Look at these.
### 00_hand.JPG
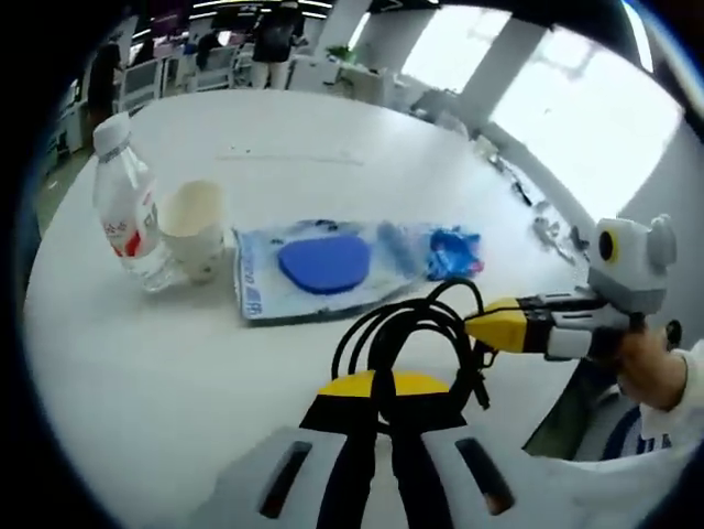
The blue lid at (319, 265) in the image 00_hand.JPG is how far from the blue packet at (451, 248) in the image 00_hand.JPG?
21.6 centimeters.
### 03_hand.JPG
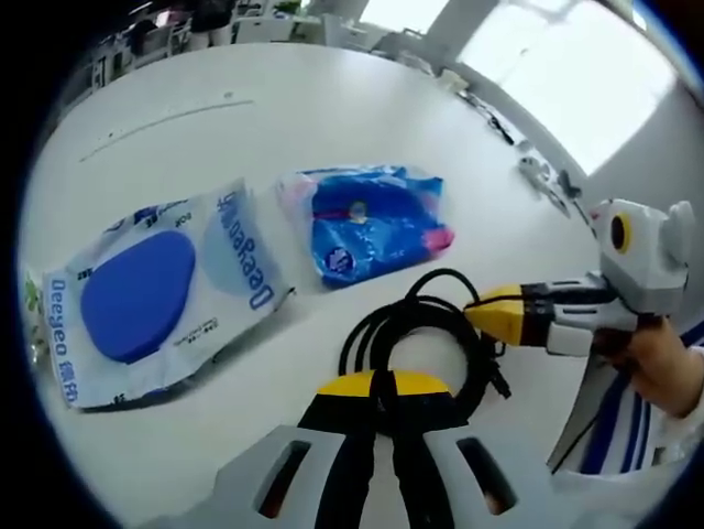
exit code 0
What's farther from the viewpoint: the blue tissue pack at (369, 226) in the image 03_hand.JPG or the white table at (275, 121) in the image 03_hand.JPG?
The white table.
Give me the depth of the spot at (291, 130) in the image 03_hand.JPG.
21.5 centimeters.
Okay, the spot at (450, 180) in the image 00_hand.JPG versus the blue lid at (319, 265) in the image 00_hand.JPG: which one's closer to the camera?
The blue lid at (319, 265) in the image 00_hand.JPG.
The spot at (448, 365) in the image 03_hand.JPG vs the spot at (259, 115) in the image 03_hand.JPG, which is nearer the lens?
The spot at (448, 365) in the image 03_hand.JPG.
